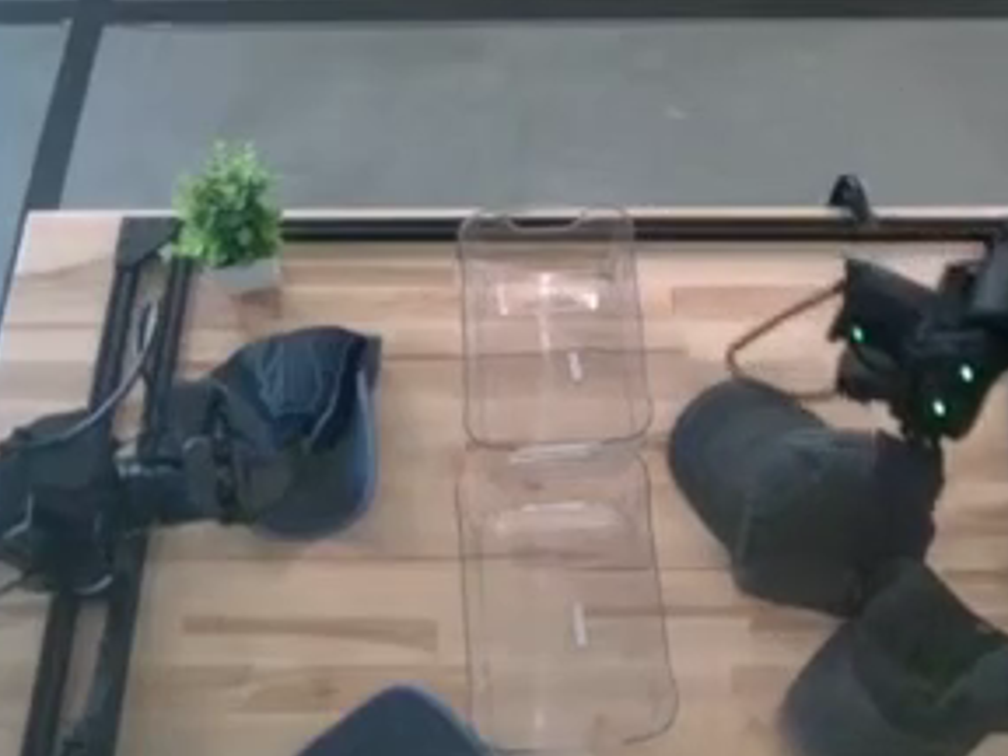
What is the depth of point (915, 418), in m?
0.900
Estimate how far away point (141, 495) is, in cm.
86.5
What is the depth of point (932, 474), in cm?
88.0
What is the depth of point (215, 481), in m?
0.810
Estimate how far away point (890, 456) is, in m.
0.885
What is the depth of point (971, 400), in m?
0.850
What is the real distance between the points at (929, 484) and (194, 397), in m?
0.584
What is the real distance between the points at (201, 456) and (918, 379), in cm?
54.5
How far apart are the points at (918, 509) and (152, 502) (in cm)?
59.9
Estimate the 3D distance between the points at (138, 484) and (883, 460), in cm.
58.5
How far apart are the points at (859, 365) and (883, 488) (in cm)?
10.1
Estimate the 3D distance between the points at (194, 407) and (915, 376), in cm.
56.7
